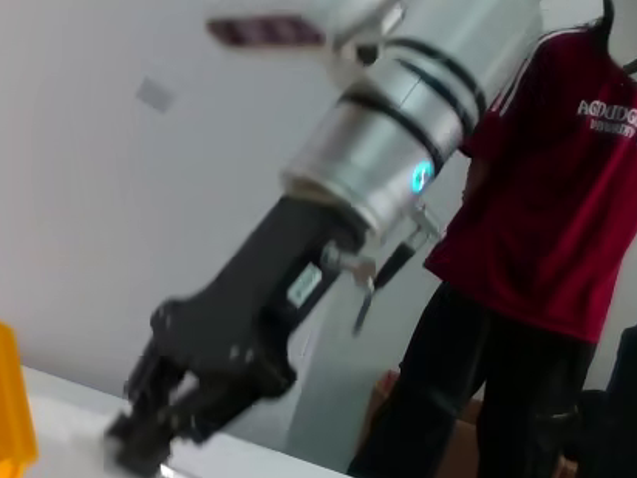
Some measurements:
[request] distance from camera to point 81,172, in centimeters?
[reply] roughly 82.2 cm
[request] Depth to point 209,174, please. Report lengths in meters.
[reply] roughly 0.821 m
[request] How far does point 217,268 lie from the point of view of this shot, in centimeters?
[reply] roughly 82.9 cm
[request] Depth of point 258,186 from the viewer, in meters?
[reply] roughly 0.822 m
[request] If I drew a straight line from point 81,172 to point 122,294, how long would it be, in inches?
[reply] roughly 4.5 in
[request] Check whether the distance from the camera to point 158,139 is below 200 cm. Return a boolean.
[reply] true
